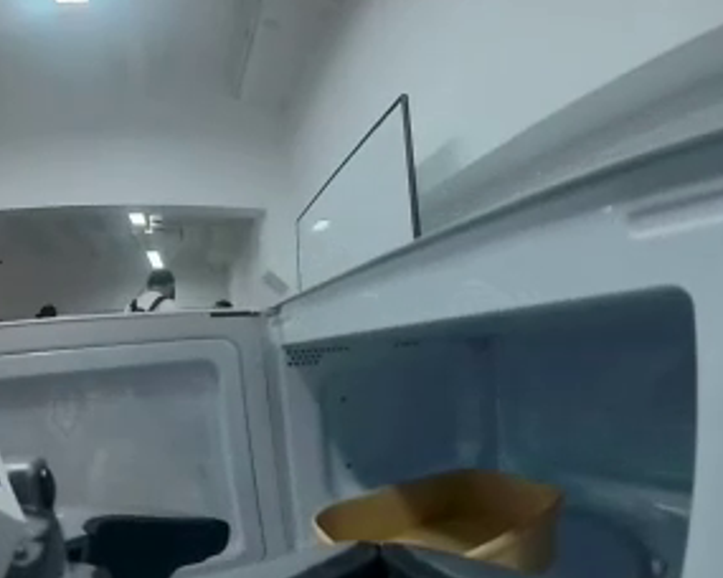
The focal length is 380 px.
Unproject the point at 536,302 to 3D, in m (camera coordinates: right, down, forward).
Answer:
(0.054, 0.003, 0.113)

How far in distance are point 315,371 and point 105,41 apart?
11.522 ft

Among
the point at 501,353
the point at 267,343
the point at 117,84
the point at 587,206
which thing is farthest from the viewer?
the point at 117,84

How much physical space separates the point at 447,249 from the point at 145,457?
0.278 metres

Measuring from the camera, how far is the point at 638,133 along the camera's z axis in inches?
31.25

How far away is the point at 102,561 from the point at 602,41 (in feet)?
3.672

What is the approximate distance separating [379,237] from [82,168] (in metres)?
2.676

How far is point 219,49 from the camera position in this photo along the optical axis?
2784 mm

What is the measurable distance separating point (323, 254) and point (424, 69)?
0.902 m

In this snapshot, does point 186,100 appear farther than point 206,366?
Yes

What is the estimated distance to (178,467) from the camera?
27.2 centimetres

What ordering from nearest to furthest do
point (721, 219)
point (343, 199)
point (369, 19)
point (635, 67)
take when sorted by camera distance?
point (721, 219)
point (635, 67)
point (343, 199)
point (369, 19)

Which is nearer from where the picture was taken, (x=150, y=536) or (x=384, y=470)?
(x=150, y=536)

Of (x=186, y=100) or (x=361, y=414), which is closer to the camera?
(x=361, y=414)

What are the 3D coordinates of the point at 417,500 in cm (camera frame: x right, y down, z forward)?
(4.4, 16.8, 27.4)

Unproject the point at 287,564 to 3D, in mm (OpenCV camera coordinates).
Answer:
(-19, 66, 78)

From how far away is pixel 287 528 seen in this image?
28.4 centimetres

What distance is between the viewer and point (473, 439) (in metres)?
0.414

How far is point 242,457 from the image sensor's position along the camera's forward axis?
283mm

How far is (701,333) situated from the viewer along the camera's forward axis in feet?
0.234

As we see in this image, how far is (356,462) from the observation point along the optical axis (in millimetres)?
346

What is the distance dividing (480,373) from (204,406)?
30.3 cm

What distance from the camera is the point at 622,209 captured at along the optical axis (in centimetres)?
8.9
